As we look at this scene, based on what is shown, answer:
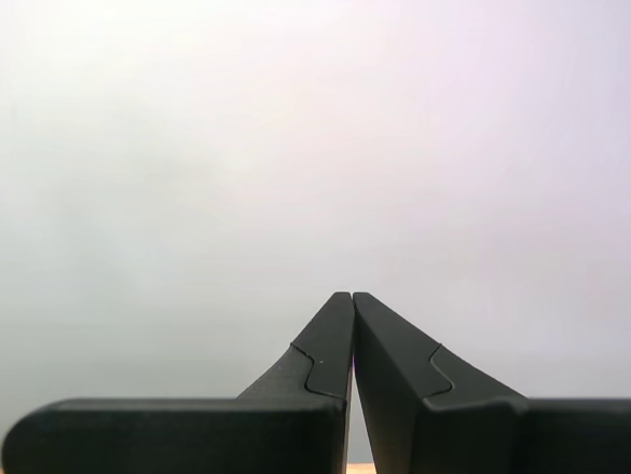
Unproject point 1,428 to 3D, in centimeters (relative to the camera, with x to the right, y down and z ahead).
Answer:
(-77.9, 47.4, 105.4)

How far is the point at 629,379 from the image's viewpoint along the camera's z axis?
3.306 feet

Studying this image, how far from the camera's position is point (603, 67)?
32.52 inches

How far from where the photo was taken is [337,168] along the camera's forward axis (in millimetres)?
878

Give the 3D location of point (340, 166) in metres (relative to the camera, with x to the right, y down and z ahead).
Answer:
(0.051, -0.144, 0.877)

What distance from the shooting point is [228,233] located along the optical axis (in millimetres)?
917

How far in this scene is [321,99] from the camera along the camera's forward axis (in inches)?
33.13

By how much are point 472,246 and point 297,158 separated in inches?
16.70

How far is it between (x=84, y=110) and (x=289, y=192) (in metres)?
0.439

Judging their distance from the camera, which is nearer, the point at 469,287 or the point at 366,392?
the point at 366,392

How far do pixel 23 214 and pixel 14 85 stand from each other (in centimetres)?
26.1

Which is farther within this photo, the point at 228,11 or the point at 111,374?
the point at 111,374

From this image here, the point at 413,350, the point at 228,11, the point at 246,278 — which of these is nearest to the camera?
the point at 413,350

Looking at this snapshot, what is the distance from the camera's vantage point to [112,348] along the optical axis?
3.263 feet

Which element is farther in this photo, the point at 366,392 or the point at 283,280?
the point at 283,280

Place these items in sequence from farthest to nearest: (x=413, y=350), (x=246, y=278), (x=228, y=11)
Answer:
(x=246, y=278) > (x=228, y=11) > (x=413, y=350)

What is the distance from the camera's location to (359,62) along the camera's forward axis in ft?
2.699

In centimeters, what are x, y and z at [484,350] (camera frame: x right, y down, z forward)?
(39.7, 26.6, 99.3)

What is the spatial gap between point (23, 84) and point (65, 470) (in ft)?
3.338

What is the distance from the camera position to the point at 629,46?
2.672ft

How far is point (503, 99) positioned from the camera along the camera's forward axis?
0.843m

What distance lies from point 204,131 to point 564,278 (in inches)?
33.08

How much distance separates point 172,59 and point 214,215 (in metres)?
0.316
